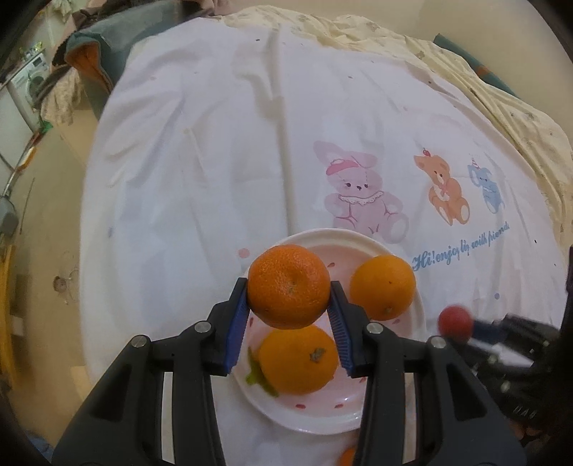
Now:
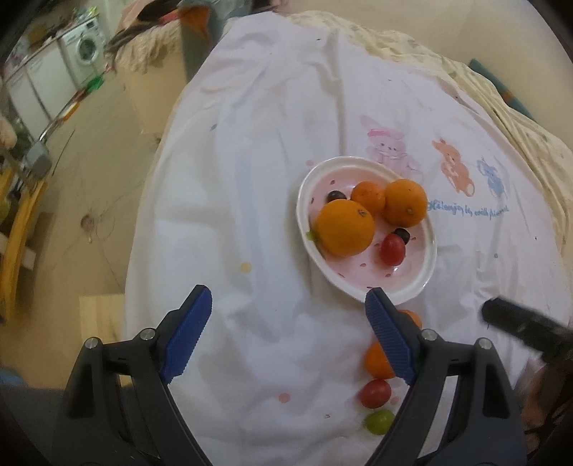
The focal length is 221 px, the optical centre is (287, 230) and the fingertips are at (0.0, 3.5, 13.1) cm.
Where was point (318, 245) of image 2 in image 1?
[265, 385]
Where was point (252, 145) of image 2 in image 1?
[161, 245]
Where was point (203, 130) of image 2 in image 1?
[105, 233]
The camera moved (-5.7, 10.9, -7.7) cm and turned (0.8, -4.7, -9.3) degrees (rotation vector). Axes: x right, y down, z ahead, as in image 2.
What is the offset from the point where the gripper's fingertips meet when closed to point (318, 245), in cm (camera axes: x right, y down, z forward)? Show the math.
Match in image 1: (265, 385)
Lens distortion: too large to triangulate
Depth by eye ≈ 22.7 cm
Right of the camera = (x - centre x) × depth / focal length = (318 - 287) × 22.7 / 221 = 3.2 cm
Down from the camera = (y - centre y) × depth / focal length = (245 - 230) × 22.7 / 221 = 1.5 cm
Offset = (right, down, depth) - fingertips = (3.2, 1.5, 22.7) - (0.0, 3.5, 13.1) = (3.2, -2.0, 9.6) cm
Between the fingers? no
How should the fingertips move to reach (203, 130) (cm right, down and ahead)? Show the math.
Match in image 1: (105, 233)
Lens distortion: too large to triangulate
Depth by eye ≈ 25.4 cm
Right of the camera ≈ -11.1 cm
Down from the camera ≈ -13.0 cm
Offset = (right, down, depth) - fingertips = (-11.1, -13.0, 25.4) - (0.0, 3.5, 13.1) = (-11.1, -16.5, 12.3) cm
Between the fingers? no
